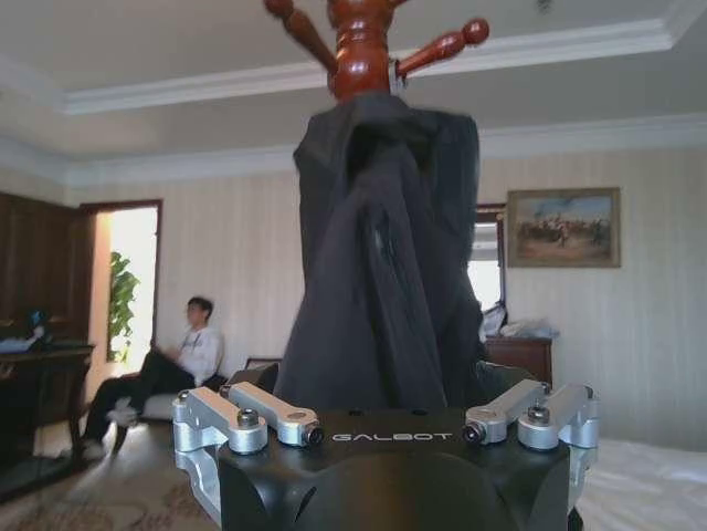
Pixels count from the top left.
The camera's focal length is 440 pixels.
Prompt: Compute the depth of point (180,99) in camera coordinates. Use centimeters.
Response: 302.2

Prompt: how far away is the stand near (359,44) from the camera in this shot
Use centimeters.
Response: 50.2

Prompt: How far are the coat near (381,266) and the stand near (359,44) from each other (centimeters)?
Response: 34.1

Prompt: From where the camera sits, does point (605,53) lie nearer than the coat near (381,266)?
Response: No

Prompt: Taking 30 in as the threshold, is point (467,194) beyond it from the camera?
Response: No

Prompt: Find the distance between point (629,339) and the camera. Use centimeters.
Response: 321.0

